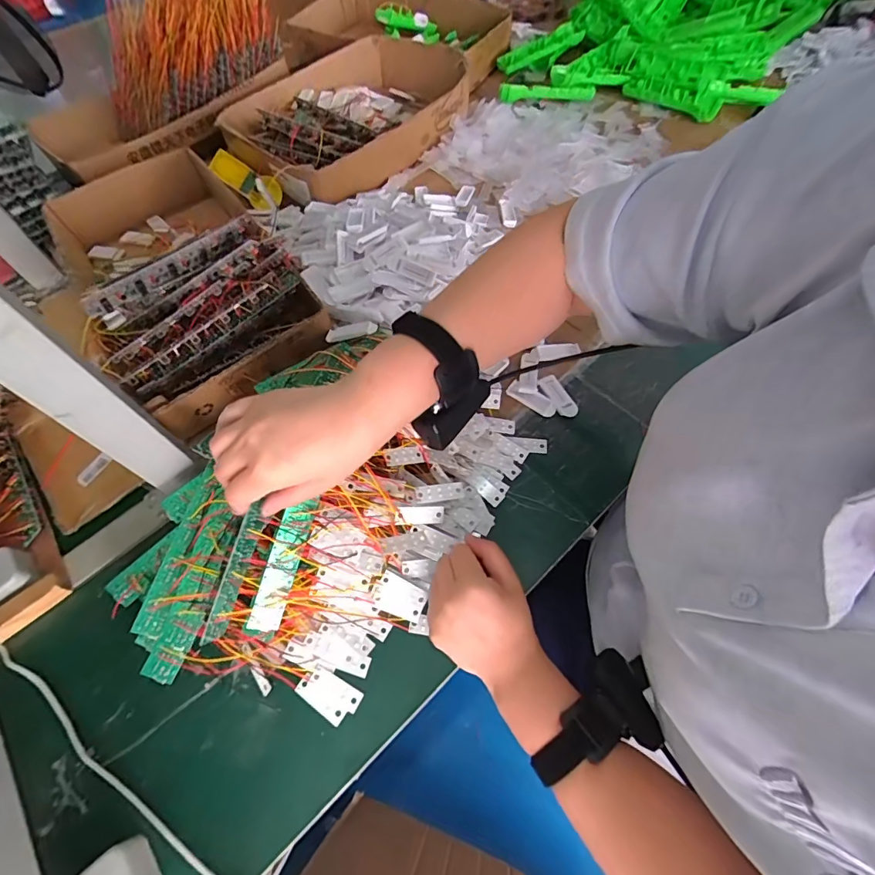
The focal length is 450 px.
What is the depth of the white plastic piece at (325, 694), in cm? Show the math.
Edge pixels: (307, 673), (354, 713)
Real span ≈ 5.2 cm
Span in pixels = √((354 − 307)² + (713 − 673)²) = 62 px
Distance = focal length × real span ÷ span in pixels = 450 × 5.2 ÷ 62 = 37.7 cm
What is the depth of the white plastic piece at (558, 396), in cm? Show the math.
Edge pixels: (542, 377), (573, 417)
Real span ≈ 5.7 cm
Span in pixels = √((573 − 542)² + (417 − 377)²) = 51 px
Distance = focal length × real span ÷ span in pixels = 450 × 5.7 ÷ 51 = 50.3 cm
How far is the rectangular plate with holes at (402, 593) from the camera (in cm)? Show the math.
Edge pixels: (373, 586), (423, 611)
Real span ≈ 5.0 cm
Span in pixels = √((423 − 373)² + (611 − 586)²) = 56 px
Distance = focal length × real span ÷ span in pixels = 450 × 5.0 ÷ 56 = 40.2 cm
